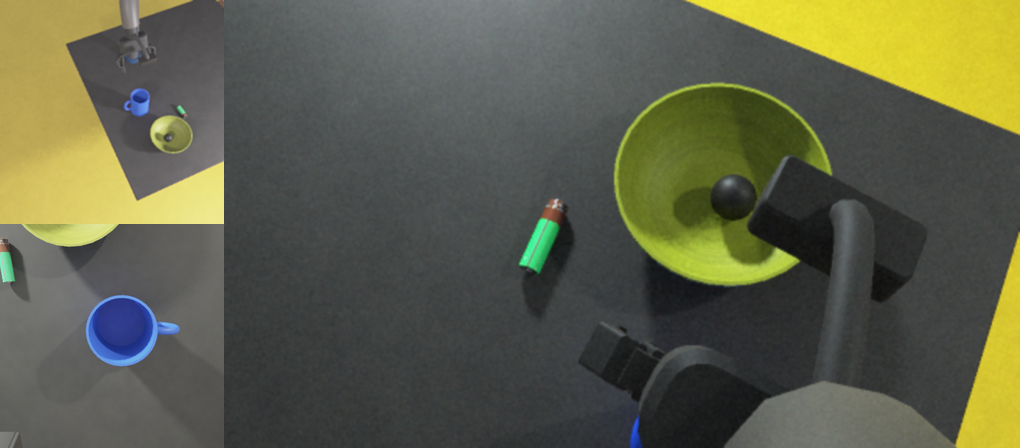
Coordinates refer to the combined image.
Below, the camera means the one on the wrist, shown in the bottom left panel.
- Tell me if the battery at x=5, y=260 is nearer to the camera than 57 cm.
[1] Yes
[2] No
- 1
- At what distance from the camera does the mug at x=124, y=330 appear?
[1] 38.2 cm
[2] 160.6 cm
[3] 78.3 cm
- 1
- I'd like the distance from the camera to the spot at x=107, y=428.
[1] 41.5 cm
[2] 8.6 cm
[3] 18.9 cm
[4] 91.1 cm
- 1
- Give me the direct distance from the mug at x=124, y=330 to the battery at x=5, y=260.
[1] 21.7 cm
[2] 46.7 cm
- 1
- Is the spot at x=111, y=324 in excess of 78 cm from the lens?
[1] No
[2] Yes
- 1
